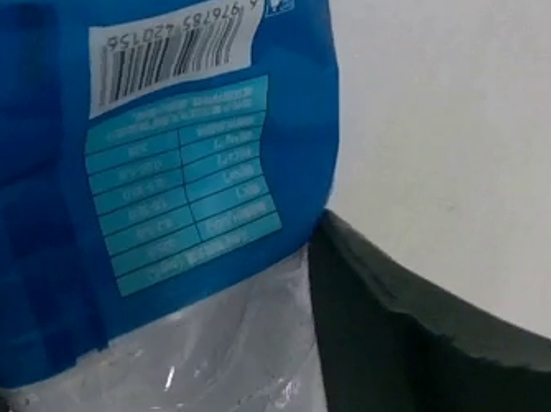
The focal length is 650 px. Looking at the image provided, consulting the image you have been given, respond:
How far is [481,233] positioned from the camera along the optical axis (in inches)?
6.71

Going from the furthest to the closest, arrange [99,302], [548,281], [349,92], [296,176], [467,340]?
[548,281]
[349,92]
[296,176]
[99,302]
[467,340]

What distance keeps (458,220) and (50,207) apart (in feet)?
0.351

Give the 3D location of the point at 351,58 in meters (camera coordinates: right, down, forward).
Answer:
(0.017, -0.033, 0.145)

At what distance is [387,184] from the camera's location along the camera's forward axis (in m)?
0.159

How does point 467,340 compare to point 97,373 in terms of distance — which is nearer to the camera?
point 467,340

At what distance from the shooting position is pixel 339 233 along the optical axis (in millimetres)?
127

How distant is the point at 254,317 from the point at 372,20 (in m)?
0.069

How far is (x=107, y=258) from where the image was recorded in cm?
10.4

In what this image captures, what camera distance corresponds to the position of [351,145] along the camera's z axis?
0.153m

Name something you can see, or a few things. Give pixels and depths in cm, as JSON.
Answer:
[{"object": "blue-labelled bottle", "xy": [132, 143], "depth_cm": 10.1}]

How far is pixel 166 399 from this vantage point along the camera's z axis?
0.127 m

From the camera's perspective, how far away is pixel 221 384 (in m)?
0.137

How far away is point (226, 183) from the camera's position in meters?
0.114

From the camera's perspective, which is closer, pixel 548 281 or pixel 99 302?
pixel 99 302

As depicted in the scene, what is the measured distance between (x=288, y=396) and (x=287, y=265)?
0.041m

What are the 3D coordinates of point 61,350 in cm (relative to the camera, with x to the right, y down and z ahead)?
(-3.5, 2.3, 10.4)

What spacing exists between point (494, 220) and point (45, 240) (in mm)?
116
